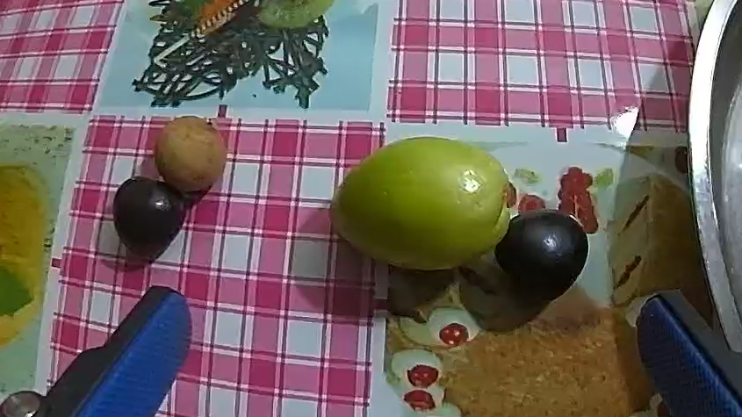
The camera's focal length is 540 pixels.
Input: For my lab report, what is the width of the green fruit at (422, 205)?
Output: about 4.9cm
